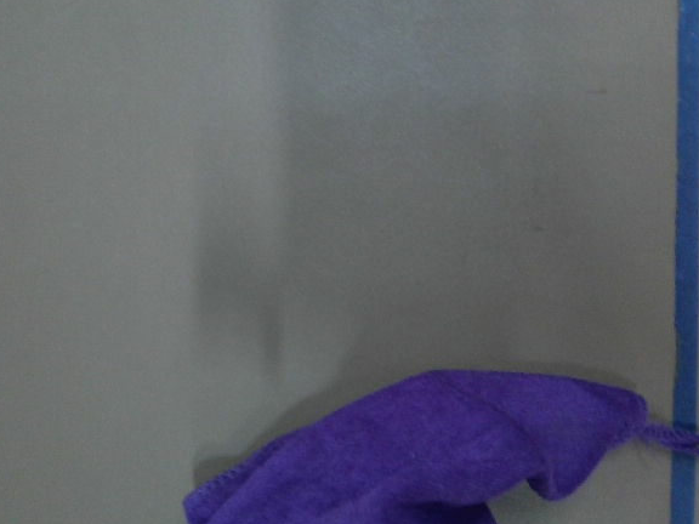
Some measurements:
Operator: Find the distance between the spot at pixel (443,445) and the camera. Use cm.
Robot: Around 20.5 centimeters.
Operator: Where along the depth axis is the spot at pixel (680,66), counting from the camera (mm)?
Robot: Around 237 millimeters.
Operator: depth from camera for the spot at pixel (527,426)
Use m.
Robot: Around 0.219 meters.
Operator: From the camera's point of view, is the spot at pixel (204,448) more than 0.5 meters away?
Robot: No.
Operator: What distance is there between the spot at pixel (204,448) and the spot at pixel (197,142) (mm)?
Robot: Around 137 millimeters.
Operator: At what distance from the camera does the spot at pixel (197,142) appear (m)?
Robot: Around 0.252 meters.
